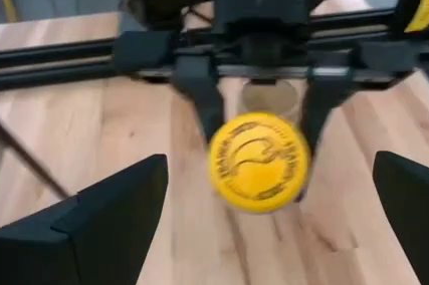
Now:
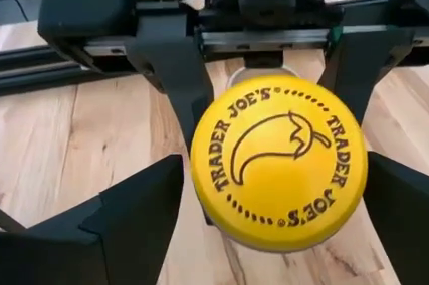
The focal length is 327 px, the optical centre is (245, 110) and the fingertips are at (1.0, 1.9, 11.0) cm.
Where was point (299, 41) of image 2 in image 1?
[285, 75]
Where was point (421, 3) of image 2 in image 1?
[365, 61]
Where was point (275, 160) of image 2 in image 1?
[253, 164]
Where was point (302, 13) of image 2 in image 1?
[288, 58]
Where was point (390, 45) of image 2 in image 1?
[342, 88]
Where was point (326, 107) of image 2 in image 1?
[284, 136]
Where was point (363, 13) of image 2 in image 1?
[333, 58]
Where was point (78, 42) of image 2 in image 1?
[136, 70]
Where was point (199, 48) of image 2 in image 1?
[216, 79]
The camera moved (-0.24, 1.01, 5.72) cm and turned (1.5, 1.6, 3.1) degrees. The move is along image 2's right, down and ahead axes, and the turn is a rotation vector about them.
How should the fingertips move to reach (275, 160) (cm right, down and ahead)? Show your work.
Match in image 1: (253, 164)
Lens distortion: too large to triangulate
Depth by eye: about 8.5 cm
Right of the camera = (x - centre x) * depth / focal length = (275 - 245) * 8.5 / 327 = 0.8 cm
Down from the camera = (y - centre y) * depth / focal length = (160 - 110) * 8.5 / 327 = 1.3 cm
Offset = (right, down, depth) - fingertips = (0.8, 1.3, 8.5) - (1.0, 1.9, 11.0) = (-0.2, -0.6, -2.5) cm
Is that point where the fingertips would close? maybe
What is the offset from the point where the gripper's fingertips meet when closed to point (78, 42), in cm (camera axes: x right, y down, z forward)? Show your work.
Match in image 1: (136, 70)
Lens distortion: small
Without the rotation = (136, 70) rotated by (-1.5, -1.6, -3.1) degrees = (124, 85)
Shift in x = 124 - 78 = 46 px
Pixels from centre = 124 - 245 = -121 px
Depth = (focal length * move right - pixels from centre * move ahead) / shift = (327 * (-0.24) - (-121) * 5.72) / 46 = (-78.48 - (-692.12)) / 46 = 613.64 / 46 = 13.3 cm
Right of the camera = (x - centre x) * depth / focal length = (78 - 245) * 13.3 / 327 = -6.8 cm
Down from the camera = (y - centre y) * depth / focal length = (42 - 110) * 13.3 / 327 = -2.8 cm
Offset = (right, down, depth) - fingertips = (-6.8, -2.8, 13.3) - (1.0, 1.9, 11.0) = (-7.8, -4.7, 2.3) cm
Is that point where the fingertips would close? no
